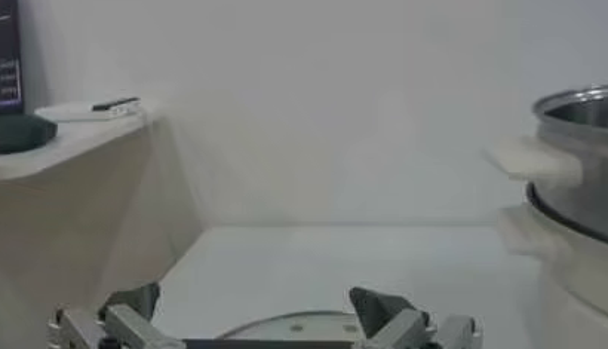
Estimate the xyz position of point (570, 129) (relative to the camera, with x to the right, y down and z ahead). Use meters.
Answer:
(0.185, -0.031, 0.369)

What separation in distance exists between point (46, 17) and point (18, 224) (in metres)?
0.407

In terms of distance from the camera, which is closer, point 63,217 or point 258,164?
point 258,164

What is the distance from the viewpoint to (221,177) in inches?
31.79

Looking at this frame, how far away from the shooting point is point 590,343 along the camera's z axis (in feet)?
1.272

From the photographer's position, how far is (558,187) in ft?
1.262

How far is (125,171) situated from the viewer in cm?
83.2

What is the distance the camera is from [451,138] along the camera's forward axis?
738mm

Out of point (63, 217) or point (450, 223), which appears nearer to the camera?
point (450, 223)

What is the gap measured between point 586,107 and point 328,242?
0.366m

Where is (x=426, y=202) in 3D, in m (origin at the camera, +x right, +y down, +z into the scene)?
(0.181, 0.042, 0.766)

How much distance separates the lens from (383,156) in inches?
29.87

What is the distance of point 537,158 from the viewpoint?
1.270 feet

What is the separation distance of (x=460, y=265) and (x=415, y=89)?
0.828 ft

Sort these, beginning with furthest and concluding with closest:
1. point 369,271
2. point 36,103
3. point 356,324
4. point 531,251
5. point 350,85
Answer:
point 36,103
point 350,85
point 369,271
point 356,324
point 531,251

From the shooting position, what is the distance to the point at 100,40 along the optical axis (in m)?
0.785

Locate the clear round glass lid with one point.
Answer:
(281,327)

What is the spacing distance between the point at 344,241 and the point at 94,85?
0.496 meters
